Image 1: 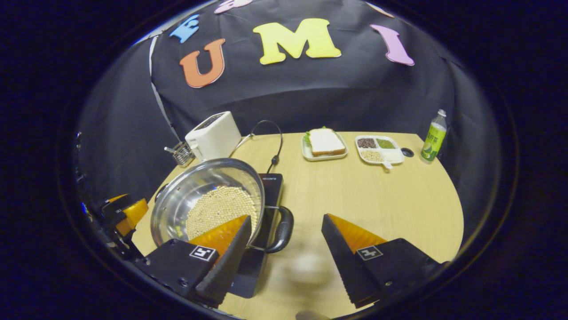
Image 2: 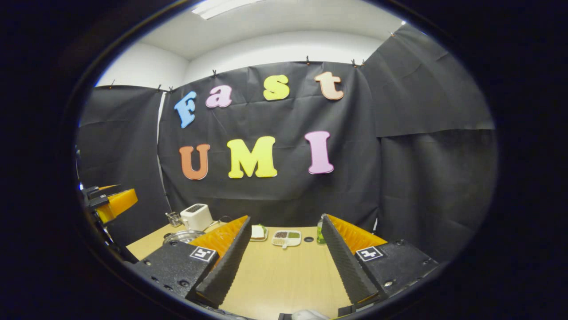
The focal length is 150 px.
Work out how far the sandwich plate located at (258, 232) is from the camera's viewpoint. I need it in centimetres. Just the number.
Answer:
74.4
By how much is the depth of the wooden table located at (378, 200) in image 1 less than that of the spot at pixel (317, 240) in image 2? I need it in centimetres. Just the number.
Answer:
34.6
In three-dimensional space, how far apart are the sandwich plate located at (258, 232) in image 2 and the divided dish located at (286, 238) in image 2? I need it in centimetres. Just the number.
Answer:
17.2
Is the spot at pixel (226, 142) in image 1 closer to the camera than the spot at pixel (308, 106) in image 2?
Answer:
Yes
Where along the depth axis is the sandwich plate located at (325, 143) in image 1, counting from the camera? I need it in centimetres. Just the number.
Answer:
45.7
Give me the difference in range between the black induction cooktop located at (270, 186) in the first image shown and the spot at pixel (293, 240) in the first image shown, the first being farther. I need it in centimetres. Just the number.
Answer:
6.8
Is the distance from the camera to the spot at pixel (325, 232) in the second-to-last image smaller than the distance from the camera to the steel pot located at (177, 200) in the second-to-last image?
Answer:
Yes
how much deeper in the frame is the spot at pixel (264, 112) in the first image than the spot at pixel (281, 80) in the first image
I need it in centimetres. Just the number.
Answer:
11.9
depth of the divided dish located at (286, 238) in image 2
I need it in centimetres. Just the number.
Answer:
70.3
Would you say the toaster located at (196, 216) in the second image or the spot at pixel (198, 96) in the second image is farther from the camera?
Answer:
spot at pixel (198, 96) in the second image
